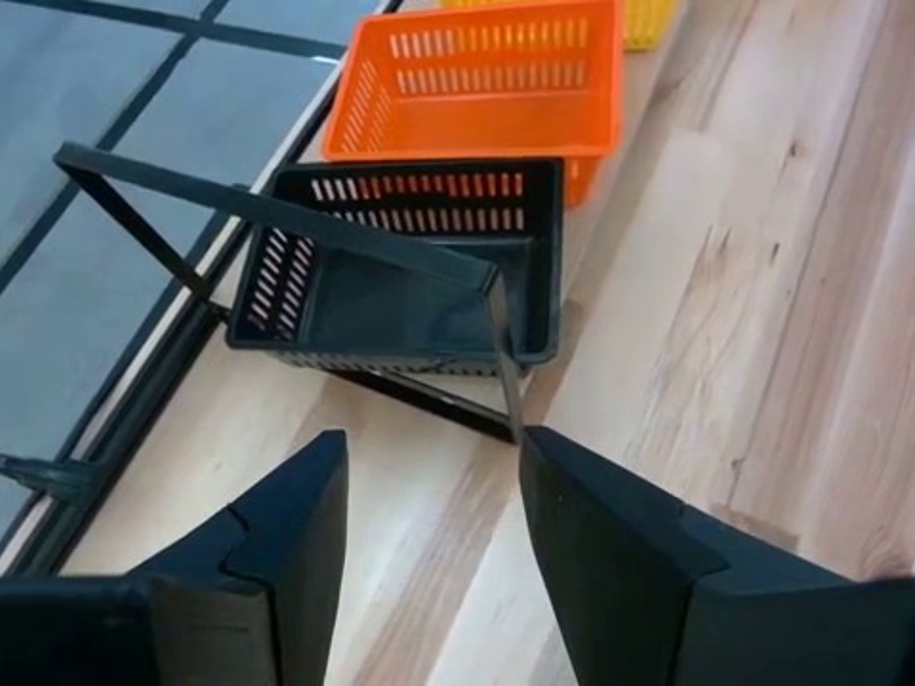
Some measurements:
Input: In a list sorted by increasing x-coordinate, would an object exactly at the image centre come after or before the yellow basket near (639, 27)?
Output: before
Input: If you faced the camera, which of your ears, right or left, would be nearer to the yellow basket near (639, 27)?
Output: left
